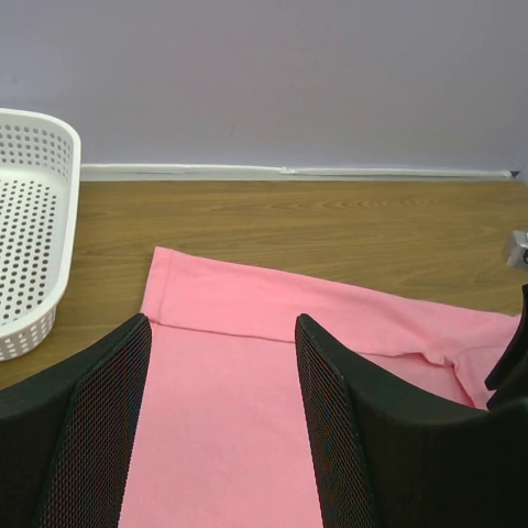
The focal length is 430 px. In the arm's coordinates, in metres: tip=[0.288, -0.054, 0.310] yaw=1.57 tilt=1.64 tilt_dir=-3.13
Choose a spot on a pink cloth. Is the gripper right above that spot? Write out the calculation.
Pink cloth: at (221, 455)
Going straight down, the gripper lands at: (166, 526)
Error right in the image ≈ 0.046 m
Error up in the image ≈ 0.062 m
Image right, in the arm's axes = (cos(yaw), sin(yaw)) = (cos(1.57), sin(1.57)) = (0.001, 1.000)
Image up, in the arm's axes = (-sin(yaw), cos(yaw)) = (-1.000, 0.001)
Move = error right * image right + error up * image up = 0.046 * (0.001, 1.000) + 0.062 * (-1.000, 0.001) = (-0.062, 0.046) m
New position = tip + move = (0.288, -0.054) + (-0.062, 0.046) = (0.226, -0.008) m
Distance to move = sqrt((-0.062)^2 + 0.046^2) = 0.077 m
Lined up (within 0.02 m)? 0.077 >= 0.02, so no
